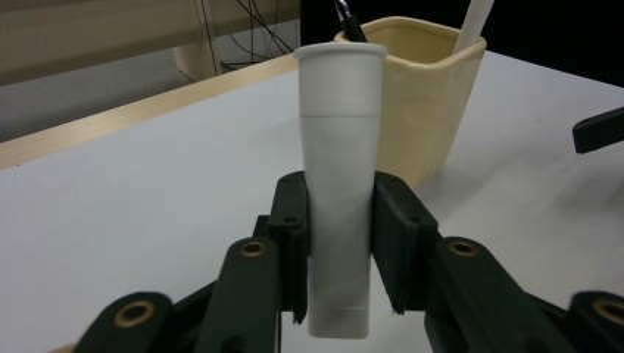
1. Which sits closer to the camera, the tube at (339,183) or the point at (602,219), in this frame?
the tube at (339,183)
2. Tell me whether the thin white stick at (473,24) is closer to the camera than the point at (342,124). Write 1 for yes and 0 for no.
0
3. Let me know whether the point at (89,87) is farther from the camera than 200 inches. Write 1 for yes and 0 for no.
0
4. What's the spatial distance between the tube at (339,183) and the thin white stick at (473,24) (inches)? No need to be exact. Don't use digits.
seven inches
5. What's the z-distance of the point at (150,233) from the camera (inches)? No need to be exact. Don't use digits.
nine inches
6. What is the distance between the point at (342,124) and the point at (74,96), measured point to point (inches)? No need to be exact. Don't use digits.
ninety-two inches
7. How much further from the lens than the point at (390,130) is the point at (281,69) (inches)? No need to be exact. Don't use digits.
twelve inches
